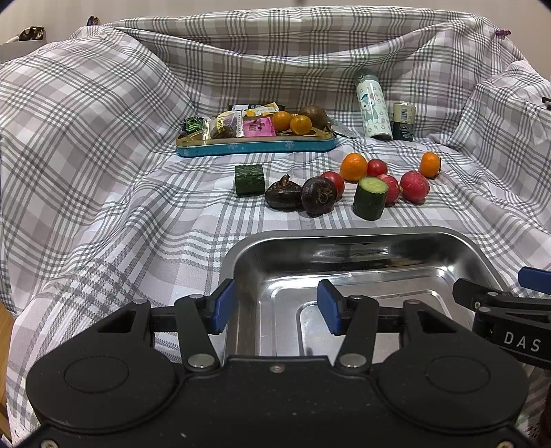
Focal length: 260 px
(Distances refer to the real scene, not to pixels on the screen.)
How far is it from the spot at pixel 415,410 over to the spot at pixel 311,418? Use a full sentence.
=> The straight-line distance between the spot at pixel 415,410 and the spot at pixel 311,418 is 2.3cm.
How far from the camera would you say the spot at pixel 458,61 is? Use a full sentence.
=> From the viewpoint of this photo, the spot at pixel 458,61 is 41.6cm away.
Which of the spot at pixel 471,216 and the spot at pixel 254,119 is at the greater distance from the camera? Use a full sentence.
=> From the camera's viewpoint, the farther of the spot at pixel 471,216 and the spot at pixel 254,119 is the spot at pixel 254,119.
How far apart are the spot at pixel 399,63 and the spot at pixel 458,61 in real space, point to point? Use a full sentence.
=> As the crow flies, the spot at pixel 399,63 to the spot at pixel 458,61 is 16.2cm.
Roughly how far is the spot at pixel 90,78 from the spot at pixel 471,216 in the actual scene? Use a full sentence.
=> The real-world distance between the spot at pixel 90,78 and the spot at pixel 471,216 is approximately 66.9cm.
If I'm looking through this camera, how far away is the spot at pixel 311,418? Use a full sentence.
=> From the viewpoint of this photo, the spot at pixel 311,418 is 4.2cm away.
